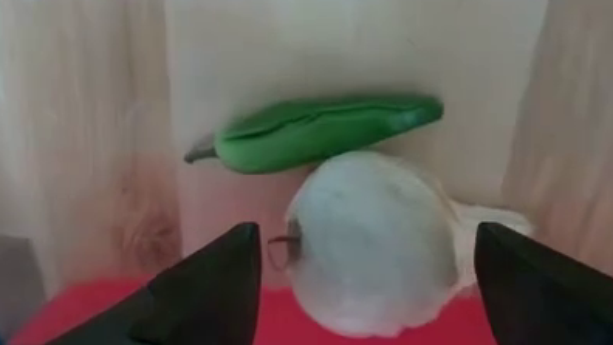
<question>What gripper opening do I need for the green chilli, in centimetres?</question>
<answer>1.5cm</answer>
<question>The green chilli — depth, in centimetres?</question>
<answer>11.5cm</answer>
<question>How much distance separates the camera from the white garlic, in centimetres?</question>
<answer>10.6cm</answer>
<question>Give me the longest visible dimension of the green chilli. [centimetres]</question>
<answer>6.5cm</answer>
